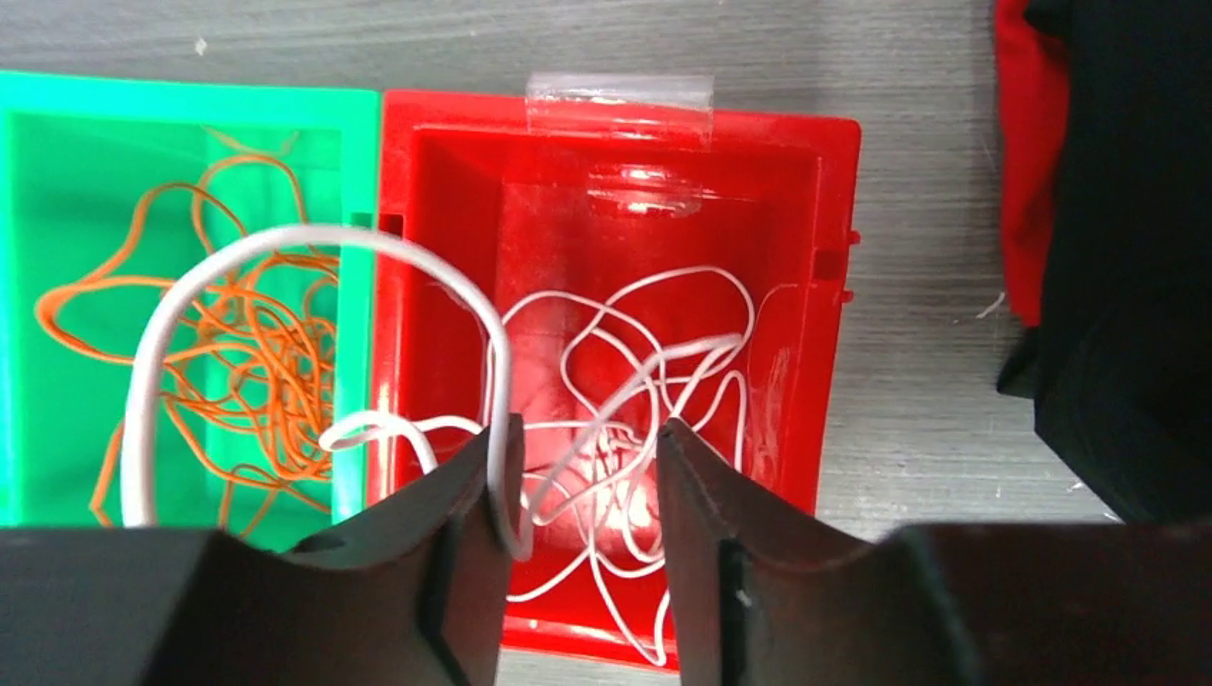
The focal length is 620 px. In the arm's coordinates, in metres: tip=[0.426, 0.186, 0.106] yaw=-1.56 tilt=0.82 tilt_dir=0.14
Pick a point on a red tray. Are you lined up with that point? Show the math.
Red tray: pixel (532, 206)
Going straight down, the gripper lands at: (620, 385)
Gap right in the picture: about -0.032 m
Gap up in the picture: about 0.066 m
Picture right, in the arm's axes = (cos(yaw), sin(yaw)) = (cos(-1.56), sin(-1.56)) = (0.011, -1.000)
Picture up, in the arm's axes = (-sin(yaw), cos(yaw)) = (1.000, 0.011)
Move = gap right * picture right + gap up * picture up = -0.032 * (0.011, -1.000) + 0.066 * (1.000, 0.011) = (0.066, 0.033) m
Goal = tip + move = (0.426, 0.186) + (0.066, 0.033) = (0.492, 0.219) m
Distance to move = sqrt(0.066^2 + 0.033^2) = 0.074 m
Lined up (within 0.02 m)? 0.074 >= 0.02, so no
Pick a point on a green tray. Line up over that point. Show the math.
Green tray: pixel (103, 136)
Going straight down, the gripper lands at: (620, 385)
Gap right in the picture: about -0.152 m
Gap up in the picture: about 0.082 m
Picture right, in the arm's axes = (cos(yaw), sin(yaw)) = (cos(-1.56), sin(-1.56)) = (0.011, -1.000)
Picture up, in the arm's axes = (-sin(yaw), cos(yaw)) = (1.000, 0.011)
Move = gap right * picture right + gap up * picture up = -0.152 * (0.011, -1.000) + 0.082 * (1.000, 0.011) = (0.080, 0.153) m
Goal = tip + move = (0.426, 0.186) + (0.080, 0.153) = (0.506, 0.339) m
Distance to move = sqrt(0.080^2 + 0.153^2) = 0.173 m
Lined up before moving (within 0.02 m)? 0.173 >= 0.02, so no
